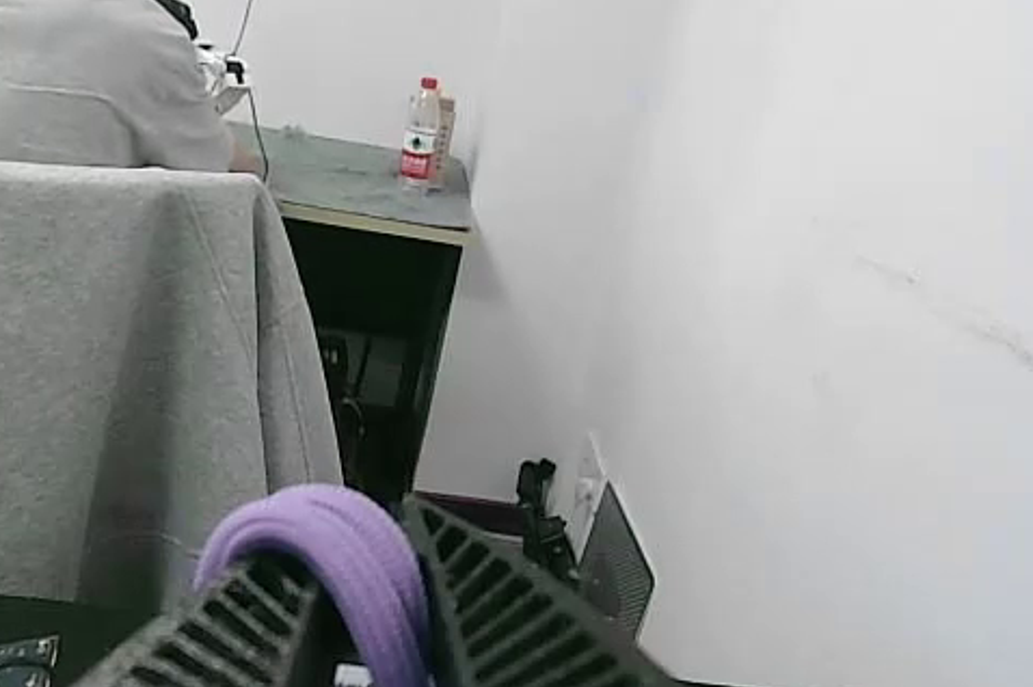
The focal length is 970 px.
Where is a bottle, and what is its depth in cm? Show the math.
Location: (422, 132)
Endpoints: (416, 186), (425, 78)
Size in pixels = sqrt((425 - 416)**2 + (186 - 78)**2) = 108 px
Physical size ~ 20.2 cm
Depth = focal length * physical size / size in pixels = 970 * 20.2 / 108 = 181.4 cm
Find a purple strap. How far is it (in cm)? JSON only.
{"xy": [340, 560], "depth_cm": 10.9}
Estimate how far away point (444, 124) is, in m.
1.863
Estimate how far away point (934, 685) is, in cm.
76.1
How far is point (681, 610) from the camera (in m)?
1.236
